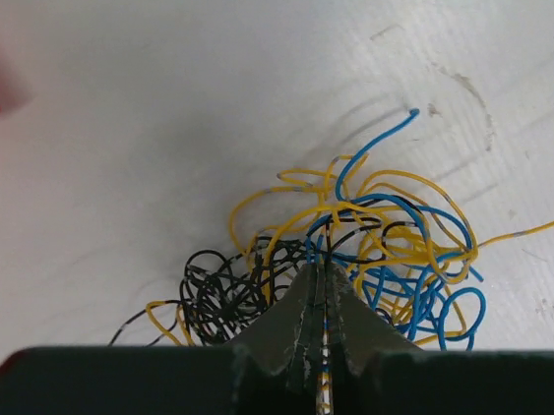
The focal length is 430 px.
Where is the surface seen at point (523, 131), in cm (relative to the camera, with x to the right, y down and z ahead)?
(10.2, -3.2, 16.7)

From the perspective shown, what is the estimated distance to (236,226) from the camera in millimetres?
189

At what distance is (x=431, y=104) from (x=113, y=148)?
0.423 feet

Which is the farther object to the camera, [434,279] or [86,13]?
[434,279]

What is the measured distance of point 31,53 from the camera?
0.170 m

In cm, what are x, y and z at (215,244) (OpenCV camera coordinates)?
(-2.7, 1.7, 19.2)

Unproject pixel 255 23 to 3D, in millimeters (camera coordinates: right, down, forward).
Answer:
(-7, -68, 161)

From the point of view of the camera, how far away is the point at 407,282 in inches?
7.38

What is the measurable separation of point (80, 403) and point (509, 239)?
0.634 feet

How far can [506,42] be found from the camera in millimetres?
156

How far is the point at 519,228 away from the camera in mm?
181

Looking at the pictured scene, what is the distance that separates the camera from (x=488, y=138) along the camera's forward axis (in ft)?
0.553

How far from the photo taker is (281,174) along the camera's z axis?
17.9 centimetres

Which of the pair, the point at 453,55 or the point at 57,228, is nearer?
the point at 453,55

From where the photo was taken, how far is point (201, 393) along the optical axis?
0.031 m

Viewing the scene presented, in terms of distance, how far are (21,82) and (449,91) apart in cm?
16.4

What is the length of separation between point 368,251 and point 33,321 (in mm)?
159

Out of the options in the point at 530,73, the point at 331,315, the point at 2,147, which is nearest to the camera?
the point at 331,315

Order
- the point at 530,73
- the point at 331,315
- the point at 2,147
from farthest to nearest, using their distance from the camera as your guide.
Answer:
the point at 2,147
the point at 530,73
the point at 331,315

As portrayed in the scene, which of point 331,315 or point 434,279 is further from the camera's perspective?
point 434,279

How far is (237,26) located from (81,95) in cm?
6.6

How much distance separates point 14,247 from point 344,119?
15.3 cm

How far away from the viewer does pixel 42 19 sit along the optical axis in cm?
16.6
